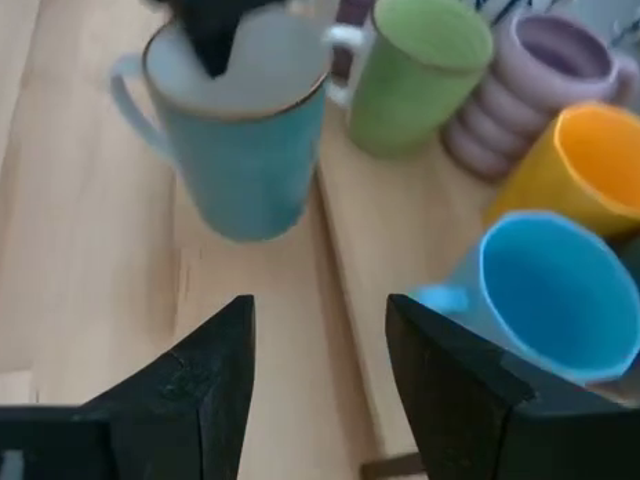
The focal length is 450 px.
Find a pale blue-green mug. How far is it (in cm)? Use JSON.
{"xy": [239, 135], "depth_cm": 22.3}
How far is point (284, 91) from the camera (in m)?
0.215
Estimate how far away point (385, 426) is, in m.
0.272
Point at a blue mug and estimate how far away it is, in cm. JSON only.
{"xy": [556, 294], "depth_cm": 25.7}
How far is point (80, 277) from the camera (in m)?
0.331
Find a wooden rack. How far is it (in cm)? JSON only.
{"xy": [377, 246], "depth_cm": 32.9}
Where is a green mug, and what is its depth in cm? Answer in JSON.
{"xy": [418, 73], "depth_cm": 28.4}
